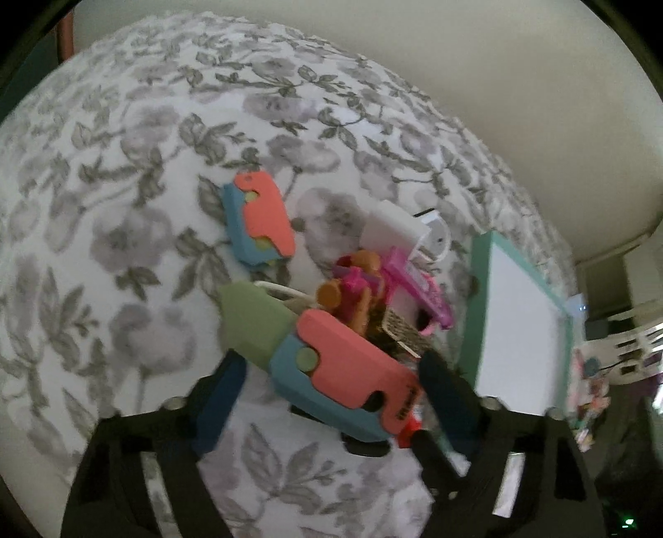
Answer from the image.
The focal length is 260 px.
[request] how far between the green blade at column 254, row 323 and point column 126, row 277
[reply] 11.5 cm
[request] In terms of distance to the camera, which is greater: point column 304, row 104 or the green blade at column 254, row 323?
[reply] Point column 304, row 104
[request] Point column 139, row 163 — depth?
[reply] 15.3 cm
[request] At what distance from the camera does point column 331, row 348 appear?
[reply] 10.3 cm
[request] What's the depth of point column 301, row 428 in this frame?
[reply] 15.2 cm
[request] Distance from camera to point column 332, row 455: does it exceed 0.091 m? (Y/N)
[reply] Y
